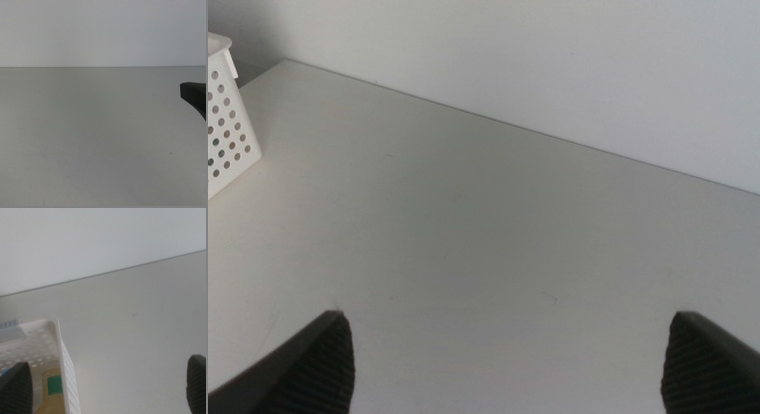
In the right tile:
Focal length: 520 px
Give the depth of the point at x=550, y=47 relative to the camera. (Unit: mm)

546 mm

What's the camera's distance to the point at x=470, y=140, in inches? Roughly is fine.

25 in

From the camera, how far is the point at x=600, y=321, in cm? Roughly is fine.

44 cm

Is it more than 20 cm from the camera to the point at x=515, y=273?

yes

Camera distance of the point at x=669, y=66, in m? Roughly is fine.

0.49 m

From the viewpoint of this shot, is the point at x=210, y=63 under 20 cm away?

no

